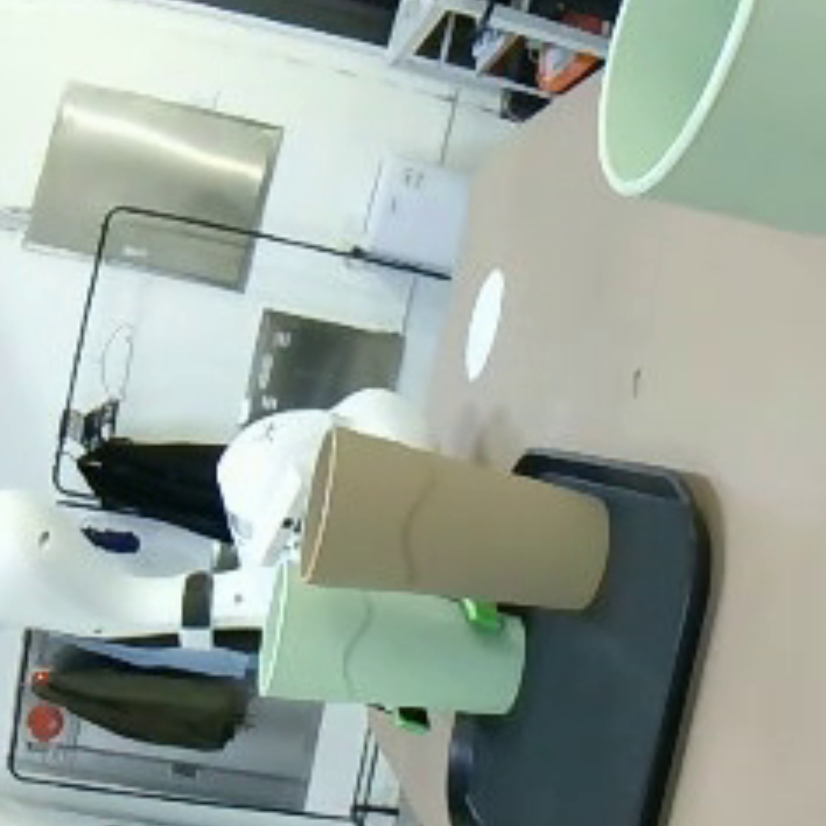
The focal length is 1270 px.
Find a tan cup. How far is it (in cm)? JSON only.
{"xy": [400, 516], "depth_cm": 63.9}
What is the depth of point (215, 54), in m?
4.201
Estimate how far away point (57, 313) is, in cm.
410.5
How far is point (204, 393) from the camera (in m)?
4.277
